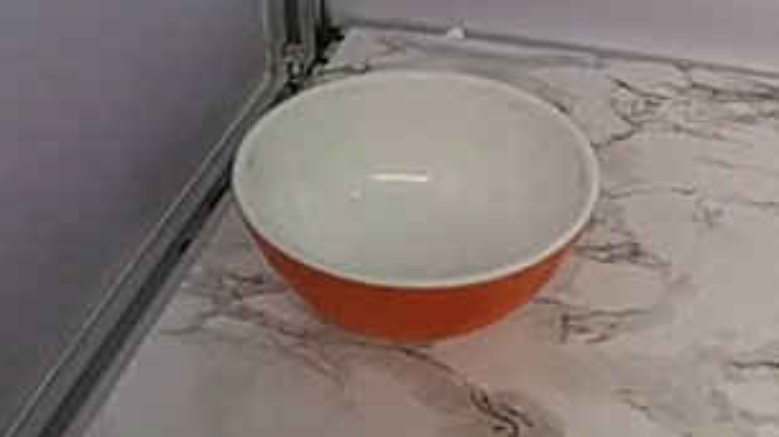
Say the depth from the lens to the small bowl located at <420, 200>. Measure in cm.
That's 31.3 cm.

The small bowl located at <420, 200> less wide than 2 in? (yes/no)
no

